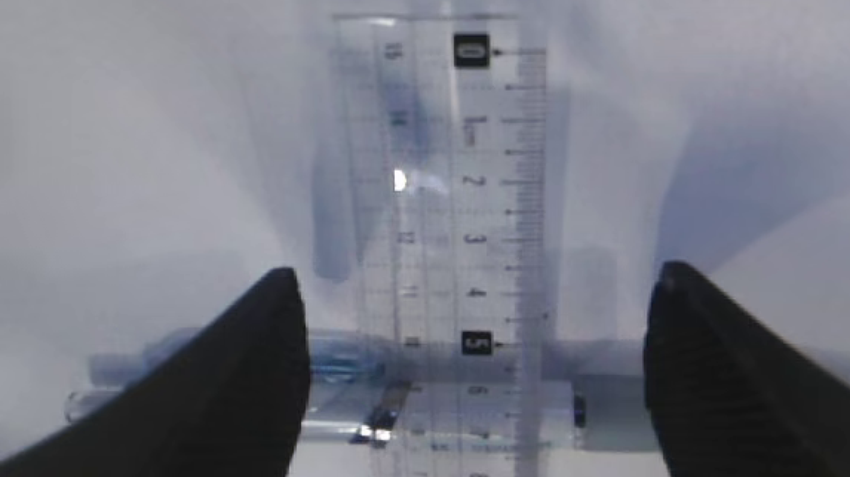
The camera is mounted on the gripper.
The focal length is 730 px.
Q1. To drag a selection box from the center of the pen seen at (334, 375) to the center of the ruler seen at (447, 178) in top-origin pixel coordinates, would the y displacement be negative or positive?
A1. negative

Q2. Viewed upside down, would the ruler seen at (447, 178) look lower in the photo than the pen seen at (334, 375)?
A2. yes

